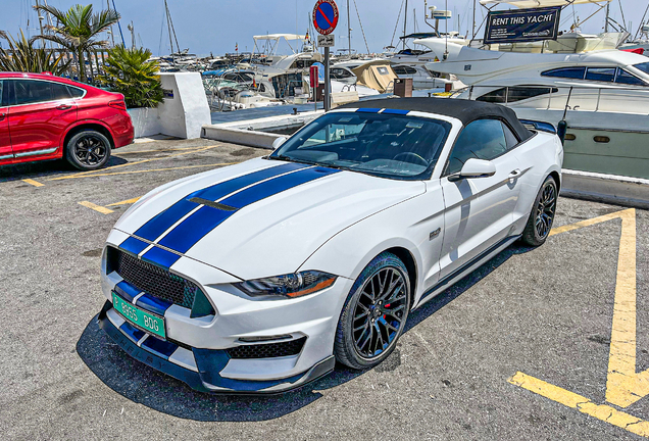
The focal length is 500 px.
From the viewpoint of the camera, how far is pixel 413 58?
103 ft

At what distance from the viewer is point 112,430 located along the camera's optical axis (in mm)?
2539

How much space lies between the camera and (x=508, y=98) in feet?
43.3

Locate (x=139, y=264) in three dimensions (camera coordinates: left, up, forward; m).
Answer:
(1.03, -0.25, 2.78)

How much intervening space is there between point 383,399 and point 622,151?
34.1 ft

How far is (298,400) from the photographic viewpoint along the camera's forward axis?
9.16 feet

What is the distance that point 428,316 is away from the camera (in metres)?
3.70

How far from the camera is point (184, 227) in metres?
2.80

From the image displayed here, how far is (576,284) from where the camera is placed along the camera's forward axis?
424 cm

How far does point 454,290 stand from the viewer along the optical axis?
13.6ft

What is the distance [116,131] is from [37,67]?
5434 millimetres

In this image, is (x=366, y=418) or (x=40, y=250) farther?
(x=40, y=250)

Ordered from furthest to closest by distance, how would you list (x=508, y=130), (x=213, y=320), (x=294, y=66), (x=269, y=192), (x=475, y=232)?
(x=294, y=66)
(x=508, y=130)
(x=475, y=232)
(x=269, y=192)
(x=213, y=320)

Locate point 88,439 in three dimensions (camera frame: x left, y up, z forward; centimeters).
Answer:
(118, -109, 248)

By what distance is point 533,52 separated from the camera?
14508 mm

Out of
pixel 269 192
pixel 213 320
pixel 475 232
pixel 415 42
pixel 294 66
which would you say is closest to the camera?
pixel 213 320

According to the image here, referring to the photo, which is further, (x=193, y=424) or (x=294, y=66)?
(x=294, y=66)

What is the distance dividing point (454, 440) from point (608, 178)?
527 centimetres

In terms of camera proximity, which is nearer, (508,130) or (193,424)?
(193,424)

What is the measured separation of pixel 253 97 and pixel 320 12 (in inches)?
607

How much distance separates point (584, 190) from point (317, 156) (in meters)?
4.53

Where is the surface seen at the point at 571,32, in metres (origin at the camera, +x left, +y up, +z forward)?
(-7.18, 5.46, 14.48)

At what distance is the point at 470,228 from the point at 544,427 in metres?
1.49
